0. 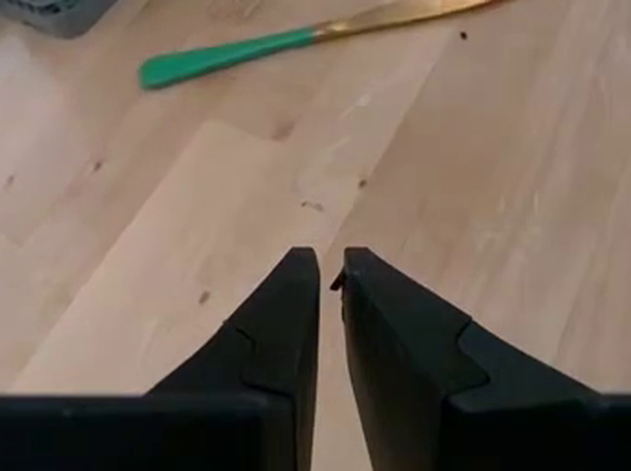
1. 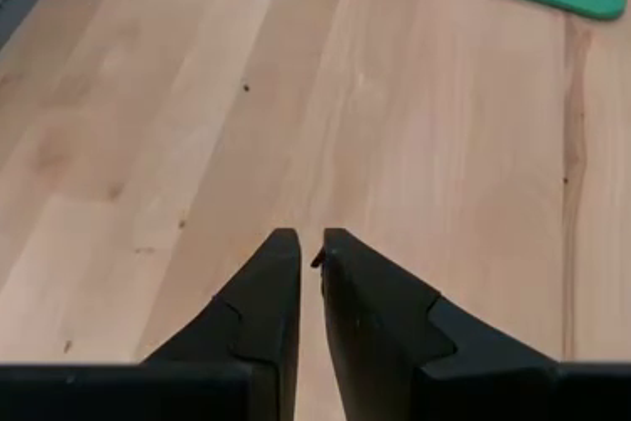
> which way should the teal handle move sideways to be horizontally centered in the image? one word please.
left
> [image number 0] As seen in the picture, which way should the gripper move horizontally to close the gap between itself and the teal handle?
left
